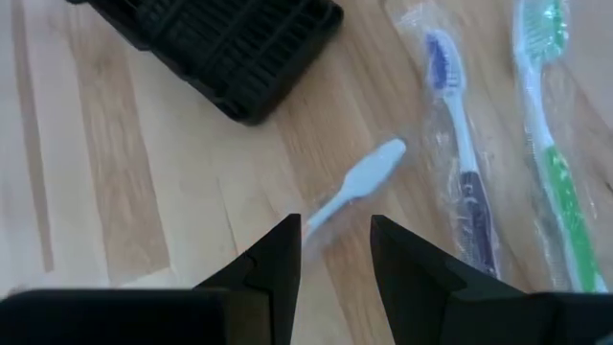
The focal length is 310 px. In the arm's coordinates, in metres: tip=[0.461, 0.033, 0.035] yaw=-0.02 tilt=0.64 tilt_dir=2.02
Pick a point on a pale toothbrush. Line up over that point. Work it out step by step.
Pale toothbrush: pixel (356, 180)
Spot straight below the gripper: (357, 228)
Gap right in the image ≈ 0.003 m
Gap up in the image ≈ 0.021 m
Image right, in the arm's axes = (cos(yaw), sin(yaw)) = (cos(-0.02), sin(-0.02)) = (1.000, -0.020)
Image up, in the arm's axes = (-sin(yaw), cos(yaw)) = (0.020, 1.000)
Move = gap right · image right + gap up · image up = 0.003 · (1.000, -0.020) + 0.021 · (0.020, 1.000) = (0.003, 0.021) m
Target = tip + move = (0.461, 0.033) + (0.003, 0.021) = (0.464, 0.054) m
Distance to move = √(0.003² + 0.021²) = 0.021 m
Lined up to begin with (within 0.02 m)? 0.021 ≥ 0.02, so no
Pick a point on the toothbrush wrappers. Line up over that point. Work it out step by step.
Toothbrush wrappers: pixel (460, 144)
Spot straight below the gripper: (357, 228)
Gap right in the image ≈ 0.047 m
Gap up in the image ≈ 0.036 m
Image right, in the arm's axes = (cos(yaw), sin(yaw)) = (cos(-0.02), sin(-0.02)) = (1.000, -0.020)
Image up, in the arm's axes = (-sin(yaw), cos(yaw)) = (0.020, 1.000)
Move = gap right · image right + gap up · image up = 0.047 · (1.000, -0.020) + 0.036 · (0.020, 1.000) = (0.048, 0.035) m
Target = tip + move = (0.461, 0.033) + (0.048, 0.035) = (0.509, 0.068) m
Distance to move = √(0.048² + 0.035²) = 0.059 m
Lined up to begin with (within 0.02 m)? 0.059 ≥ 0.02, so no
